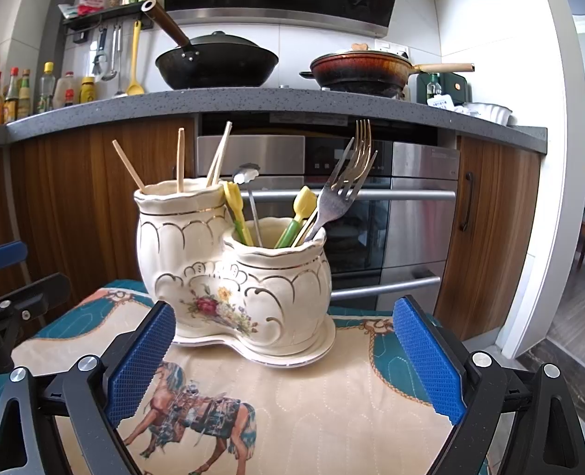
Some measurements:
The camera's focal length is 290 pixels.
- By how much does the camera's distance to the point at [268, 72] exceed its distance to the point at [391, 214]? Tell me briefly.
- Approximately 0.118 m.
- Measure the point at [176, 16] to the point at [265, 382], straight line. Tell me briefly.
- The distance is about 1.148 m.
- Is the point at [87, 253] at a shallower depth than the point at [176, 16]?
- Yes
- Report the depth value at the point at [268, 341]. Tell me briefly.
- Its depth is about 0.213 m.
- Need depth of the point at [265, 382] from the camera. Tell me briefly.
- Its depth is about 0.217 m.
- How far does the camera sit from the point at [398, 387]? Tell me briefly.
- 0.204 m from the camera.
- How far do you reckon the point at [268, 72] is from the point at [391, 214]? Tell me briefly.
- My estimate is 0.519 m.
